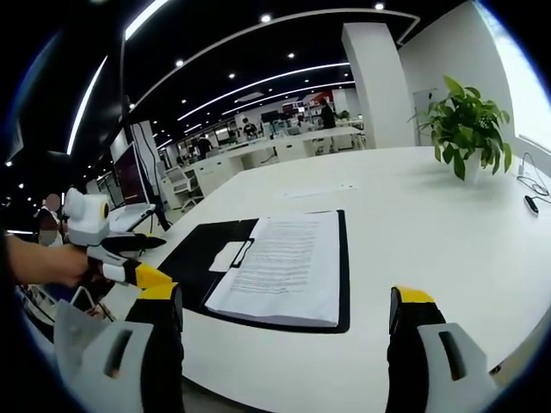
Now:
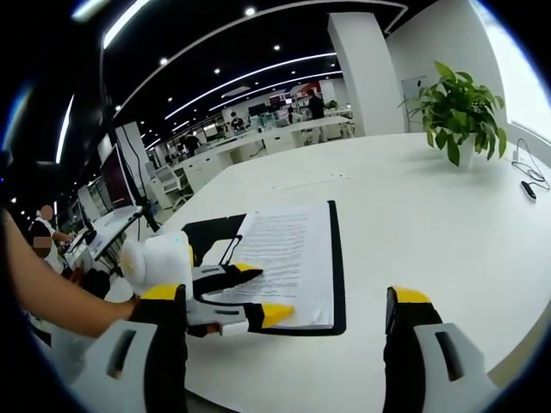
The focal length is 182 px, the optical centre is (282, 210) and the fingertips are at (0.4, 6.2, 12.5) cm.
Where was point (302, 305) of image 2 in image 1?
[309, 303]
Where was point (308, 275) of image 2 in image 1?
[316, 277]
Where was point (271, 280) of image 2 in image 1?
[281, 279]
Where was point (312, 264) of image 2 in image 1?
[321, 267]
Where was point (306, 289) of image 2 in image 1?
[314, 289]
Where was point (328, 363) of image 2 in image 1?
[331, 359]
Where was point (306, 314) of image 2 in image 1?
[312, 313]
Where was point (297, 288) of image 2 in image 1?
[305, 288]
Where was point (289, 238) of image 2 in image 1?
[299, 243]
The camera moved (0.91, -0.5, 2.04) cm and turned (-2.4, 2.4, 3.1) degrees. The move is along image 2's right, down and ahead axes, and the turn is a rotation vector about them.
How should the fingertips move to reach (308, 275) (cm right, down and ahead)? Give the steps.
Same point in image 1: (316, 277)
Lens distortion: small
With the camera's turn undone = (316, 277) rotated by (2.4, -2.4, -3.1) degrees = (311, 266)
Disparity in y = 266 − 275 = -9 px, too small to triangulate
Depth by eye ≈ 25.1 cm
Right of the camera ≈ 3.8 cm
Down from the camera ≈ 9.4 cm
From the fingertips = (right, down, depth) − fingertips = (3.8, 9.4, 25.1) − (0.4, 6.2, 12.5) = (3.4, 3.2, 12.6) cm
Between the fingers? no
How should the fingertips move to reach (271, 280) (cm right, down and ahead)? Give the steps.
Same point in image 1: (281, 279)
Lens distortion: small
With the camera's turn undone = (281, 279) rotated by (2.4, -2.4, -3.1) degrees = (277, 271)
Disparity in y = 271 − 280 = -9 px, too small to triangulate
Depth by eye ≈ 26.3 cm
Right of the camera ≈ -1.7 cm
Down from the camera ≈ 10.5 cm
From the fingertips = (right, down, depth) − fingertips = (-1.7, 10.5, 26.3) − (0.4, 6.2, 12.5) = (-2.1, 4.3, 13.8) cm
Between the fingers? no
